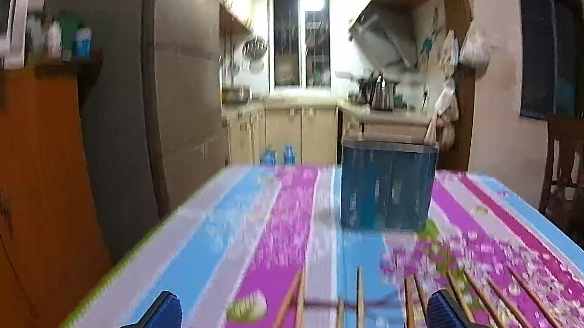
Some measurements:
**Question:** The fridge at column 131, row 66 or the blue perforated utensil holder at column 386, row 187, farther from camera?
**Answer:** I'd go with the fridge.

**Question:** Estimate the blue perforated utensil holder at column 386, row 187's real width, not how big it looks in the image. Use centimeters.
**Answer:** Something like 14.7 centimeters.

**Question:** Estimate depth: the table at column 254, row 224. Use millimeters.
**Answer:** About 514 millimeters from the camera.

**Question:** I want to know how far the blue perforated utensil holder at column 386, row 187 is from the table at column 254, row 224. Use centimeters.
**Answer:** It's about 22.7 centimeters.

